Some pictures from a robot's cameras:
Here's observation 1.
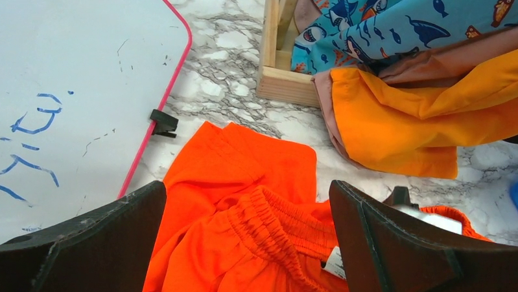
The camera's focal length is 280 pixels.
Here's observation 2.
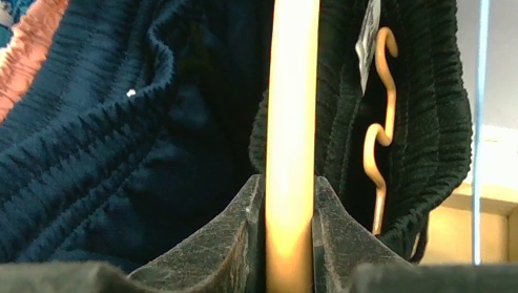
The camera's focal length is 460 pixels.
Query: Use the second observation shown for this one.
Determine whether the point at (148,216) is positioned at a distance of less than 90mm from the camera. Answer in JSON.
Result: {"answer": false}
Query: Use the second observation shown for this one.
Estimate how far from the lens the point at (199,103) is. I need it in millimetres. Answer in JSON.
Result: {"answer_mm": 235}
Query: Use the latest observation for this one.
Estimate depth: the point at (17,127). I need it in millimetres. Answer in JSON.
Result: {"answer_mm": 191}
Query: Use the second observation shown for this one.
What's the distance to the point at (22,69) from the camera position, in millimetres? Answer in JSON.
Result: {"answer_mm": 236}
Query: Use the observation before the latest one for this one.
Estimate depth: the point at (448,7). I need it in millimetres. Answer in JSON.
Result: {"answer_mm": 217}
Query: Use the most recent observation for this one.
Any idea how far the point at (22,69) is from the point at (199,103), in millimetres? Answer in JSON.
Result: {"answer_mm": 88}
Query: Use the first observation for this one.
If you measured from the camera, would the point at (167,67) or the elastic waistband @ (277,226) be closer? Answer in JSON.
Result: {"answer": "elastic waistband @ (277,226)"}
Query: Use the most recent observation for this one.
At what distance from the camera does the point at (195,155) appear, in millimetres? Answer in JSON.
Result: {"answer_mm": 240}
